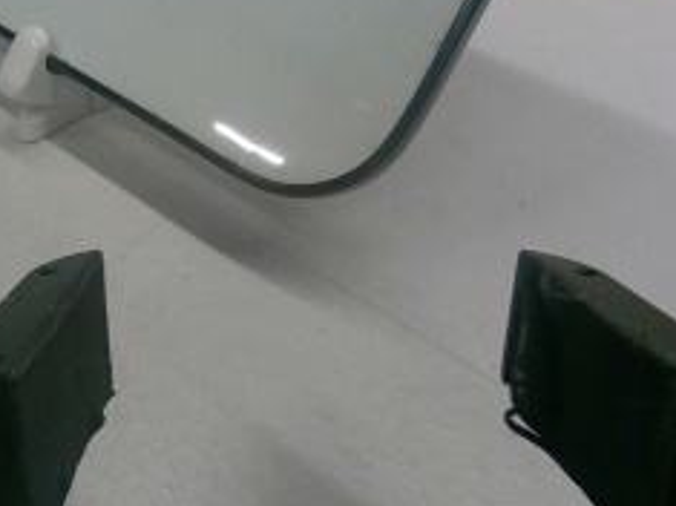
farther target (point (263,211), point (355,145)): point (263,211)
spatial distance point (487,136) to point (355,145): 10 cm
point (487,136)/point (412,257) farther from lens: point (487,136)
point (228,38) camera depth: 16 cm
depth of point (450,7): 15 cm
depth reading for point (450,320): 18 cm
